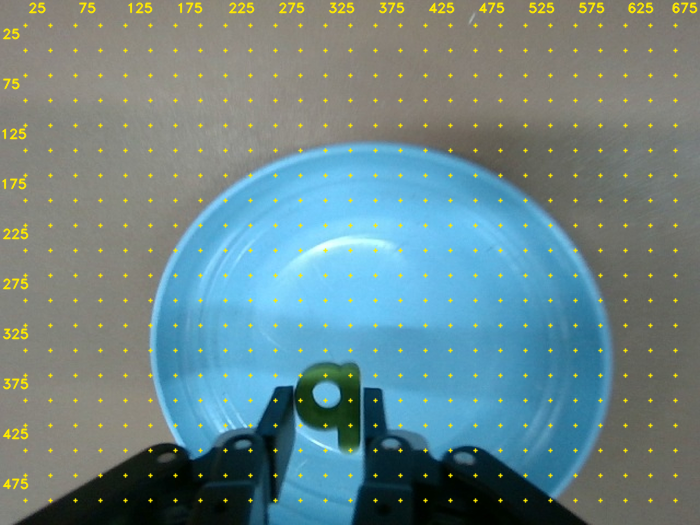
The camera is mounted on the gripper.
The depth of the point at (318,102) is 7 in.
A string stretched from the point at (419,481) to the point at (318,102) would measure 6 in.
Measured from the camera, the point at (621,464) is 8 in away.
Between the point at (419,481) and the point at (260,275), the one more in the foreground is the point at (419,481).
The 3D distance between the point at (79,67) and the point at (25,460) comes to 9 in.
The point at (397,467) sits 4 in from the camera.
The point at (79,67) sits 7 in from the camera.
